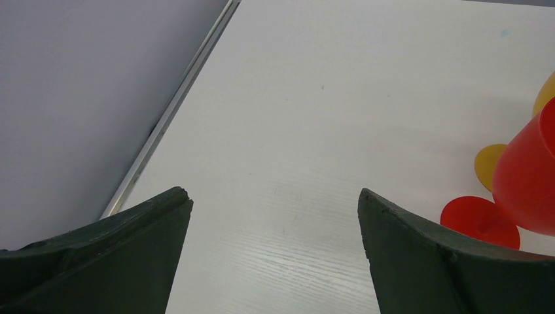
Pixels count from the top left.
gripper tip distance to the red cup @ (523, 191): 153 millimeters
